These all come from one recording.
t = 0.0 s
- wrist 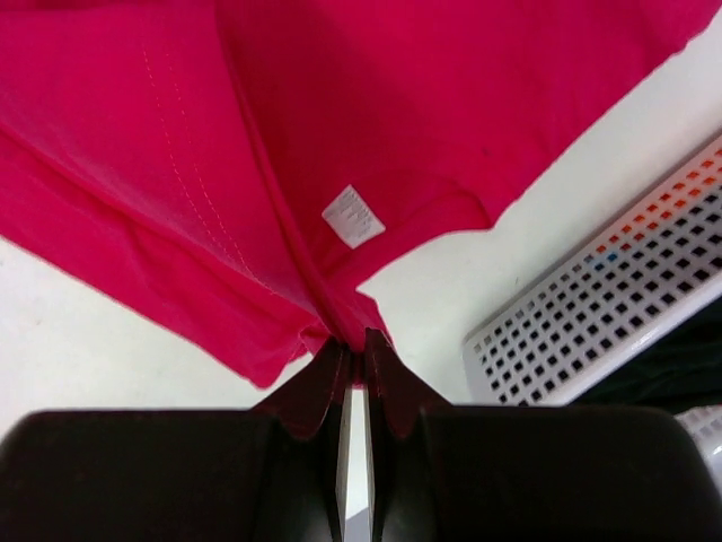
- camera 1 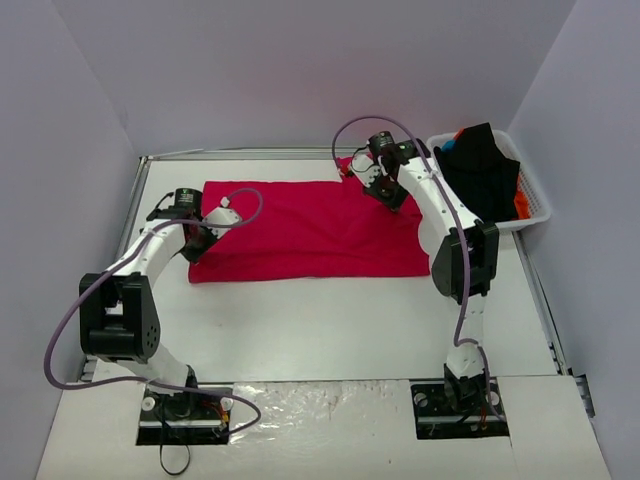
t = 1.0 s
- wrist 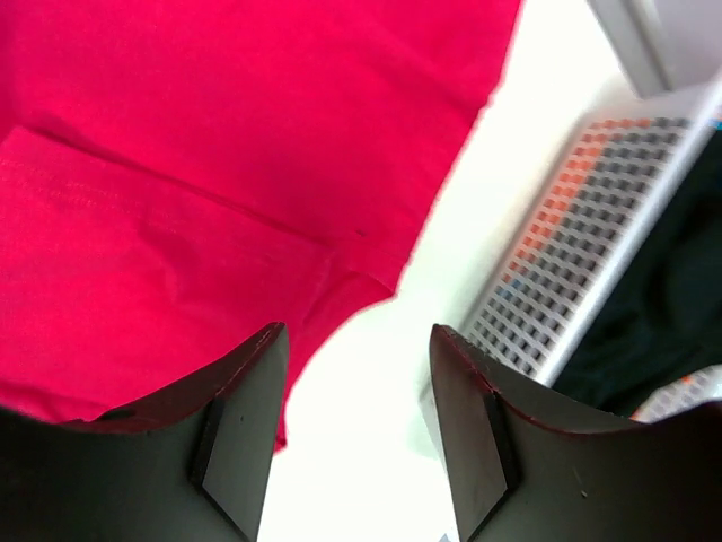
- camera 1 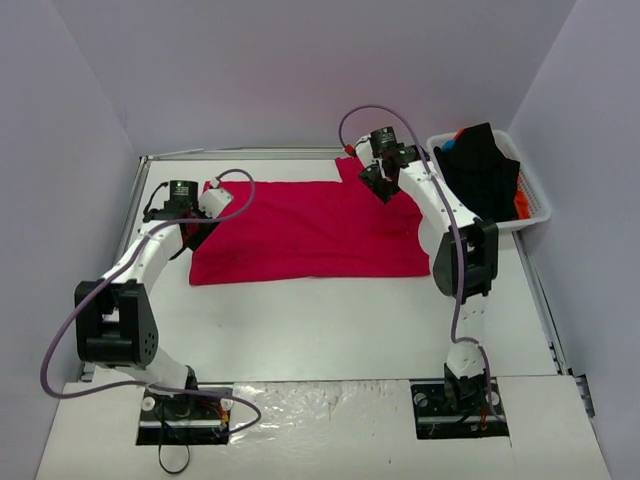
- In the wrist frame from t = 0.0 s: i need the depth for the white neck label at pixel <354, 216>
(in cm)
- 26.5 centimetres
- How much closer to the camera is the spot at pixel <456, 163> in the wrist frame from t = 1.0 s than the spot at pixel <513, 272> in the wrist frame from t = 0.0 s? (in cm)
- 5.5 centimetres
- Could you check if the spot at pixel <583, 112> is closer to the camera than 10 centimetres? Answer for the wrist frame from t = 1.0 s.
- no
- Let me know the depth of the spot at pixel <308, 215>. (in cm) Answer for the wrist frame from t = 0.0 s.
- 25.6 centimetres
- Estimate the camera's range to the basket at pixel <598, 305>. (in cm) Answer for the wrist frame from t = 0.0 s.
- 28.2 centimetres
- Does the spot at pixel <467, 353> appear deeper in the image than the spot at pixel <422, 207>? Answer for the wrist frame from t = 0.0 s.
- yes
